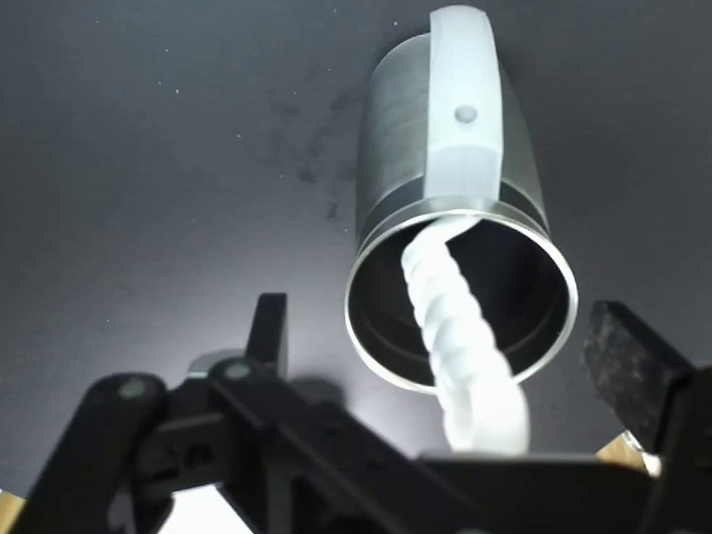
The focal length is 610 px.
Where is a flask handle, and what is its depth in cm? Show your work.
Pixel: (466, 92)
Edge pixels: (428, 103), (502, 105)
Span in the image = √((502 - 428)² + (105 - 103)²) = 74 px
True span ≈ 2.6 cm
Depth = focal length × true span / span in the image = 610 × 2.6 / 74 = 21.4 cm
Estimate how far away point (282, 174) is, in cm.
46.5
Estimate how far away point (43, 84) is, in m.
0.449
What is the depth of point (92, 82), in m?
0.444
